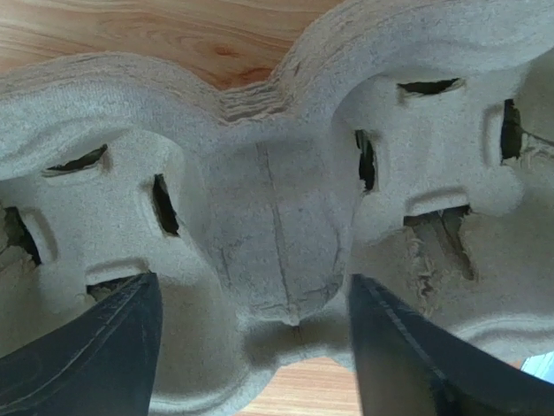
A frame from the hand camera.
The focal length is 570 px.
Relative to the camera, is the point at (541, 115) farther off than the point at (195, 71)?
No.
Which of these two is further from the camera: the point at (483, 280), the point at (30, 141)?
The point at (483, 280).
Estimate, in the real 3D scene, the distance from the point at (541, 115) to the point at (195, 71). Give it in mm.
Approximately 105 millimeters.
Is the separation between the point at (421, 304) and the camera under 80 millimeters?
No.
Looking at this photo, what's the depth of the point at (397, 195) in mm?
Approximately 158 millimeters.
camera to the point at (495, 222) distance pls
Give it in mm.
Approximately 167 millimeters.
In the actual world, the point at (495, 222) is how far from the point at (30, 141) in mm?
Approximately 127 millimeters.
Roughly how far is the point at (397, 195) from the point at (483, 280) in the actual scene in mm?
Approximately 36 millimeters.
